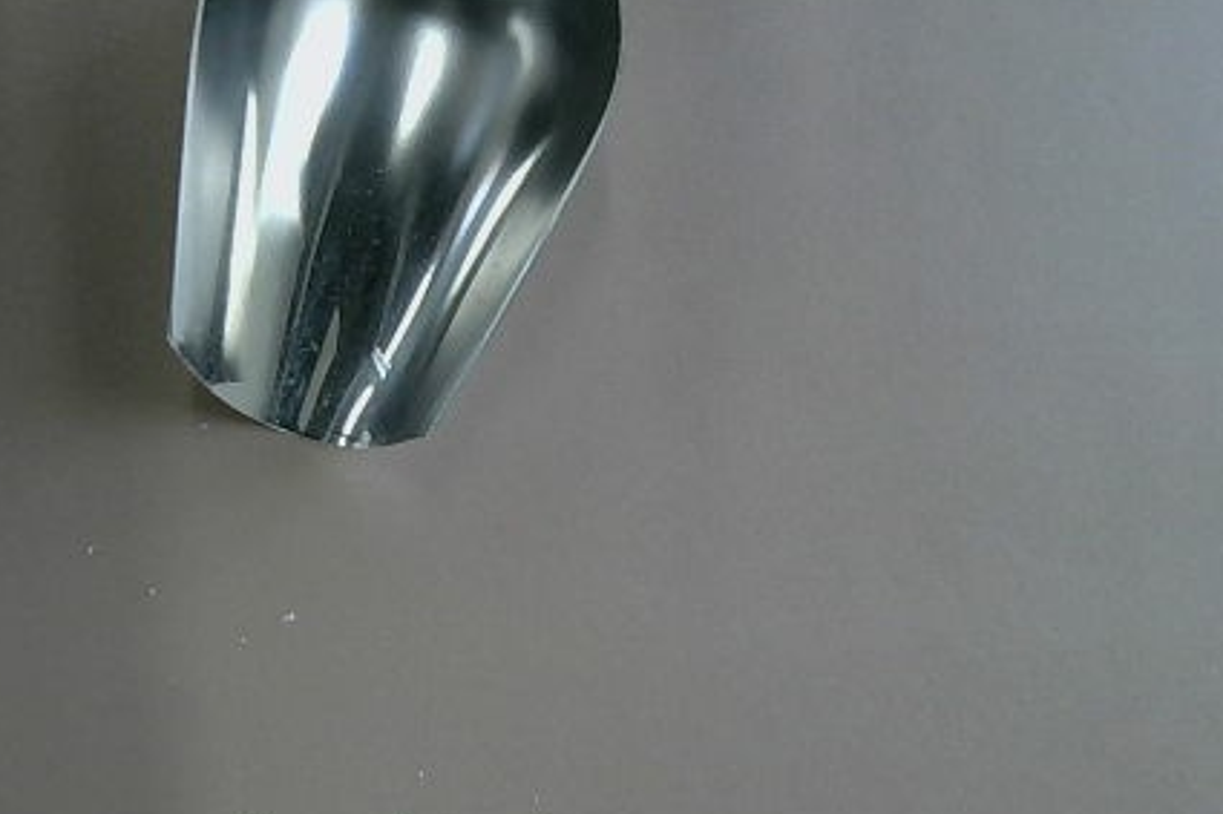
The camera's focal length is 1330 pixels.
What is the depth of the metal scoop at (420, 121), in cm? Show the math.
Physical span ≈ 9.5 cm
Edges: (184, 103), (597, 136)
Span in the image = √((597 - 184)² + (136 - 103)²) = 414 px
Depth = focal length · physical span / span in the image = 1330 · 9.5 / 414 = 30.5 cm
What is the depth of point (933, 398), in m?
0.348
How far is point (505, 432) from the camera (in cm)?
34.4
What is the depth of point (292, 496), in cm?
34.2
